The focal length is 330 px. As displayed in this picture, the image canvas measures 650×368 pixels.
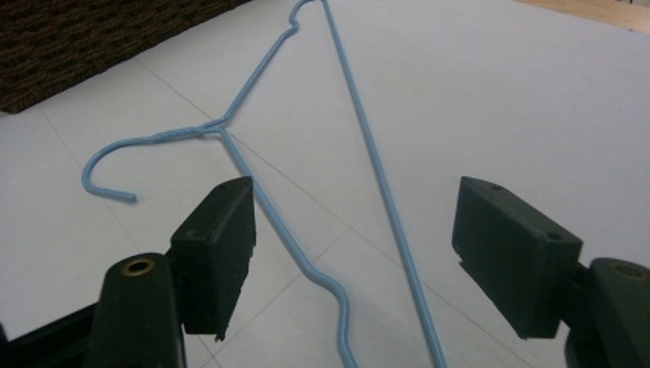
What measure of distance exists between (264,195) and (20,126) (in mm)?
229

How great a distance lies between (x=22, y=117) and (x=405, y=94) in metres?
0.318

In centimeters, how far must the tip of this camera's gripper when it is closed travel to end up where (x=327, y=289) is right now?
7.0

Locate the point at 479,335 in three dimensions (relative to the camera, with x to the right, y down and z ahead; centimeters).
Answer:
(6.8, 6.7, 14.5)

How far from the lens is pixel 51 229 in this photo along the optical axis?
8.05 inches

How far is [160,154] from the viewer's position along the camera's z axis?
0.237 meters

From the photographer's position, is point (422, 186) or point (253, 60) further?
point (253, 60)

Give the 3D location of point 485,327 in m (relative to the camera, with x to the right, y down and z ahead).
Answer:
(0.071, 0.064, 0.147)

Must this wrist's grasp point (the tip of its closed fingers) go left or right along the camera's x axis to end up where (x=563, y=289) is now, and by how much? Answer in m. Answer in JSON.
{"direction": "right", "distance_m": 0.041}

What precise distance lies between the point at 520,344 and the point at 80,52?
38.3cm

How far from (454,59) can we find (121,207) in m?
0.272

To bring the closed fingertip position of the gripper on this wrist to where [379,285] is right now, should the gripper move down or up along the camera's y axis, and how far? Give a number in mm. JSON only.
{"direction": "down", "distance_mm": 44}

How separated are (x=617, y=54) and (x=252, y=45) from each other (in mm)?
306

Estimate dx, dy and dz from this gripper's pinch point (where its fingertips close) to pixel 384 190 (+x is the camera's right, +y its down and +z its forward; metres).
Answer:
(0.026, -0.002, 0.085)

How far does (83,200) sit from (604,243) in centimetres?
30.3

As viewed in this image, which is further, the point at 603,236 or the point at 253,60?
the point at 253,60

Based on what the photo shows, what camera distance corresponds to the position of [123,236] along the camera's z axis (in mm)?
196

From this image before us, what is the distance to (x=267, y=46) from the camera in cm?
31.4

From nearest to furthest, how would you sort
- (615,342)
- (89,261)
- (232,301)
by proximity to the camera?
1. (615,342)
2. (232,301)
3. (89,261)

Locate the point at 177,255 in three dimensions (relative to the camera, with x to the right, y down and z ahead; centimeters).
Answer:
(-3.0, 1.5, 6.8)

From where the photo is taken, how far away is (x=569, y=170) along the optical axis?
0.195m

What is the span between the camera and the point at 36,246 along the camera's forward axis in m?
0.198

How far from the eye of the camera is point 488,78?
0.255 m

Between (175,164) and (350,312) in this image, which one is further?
(175,164)

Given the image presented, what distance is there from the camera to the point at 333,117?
244 mm

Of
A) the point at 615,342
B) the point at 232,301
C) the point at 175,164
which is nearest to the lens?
the point at 615,342

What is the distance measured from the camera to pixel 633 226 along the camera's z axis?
17.0cm
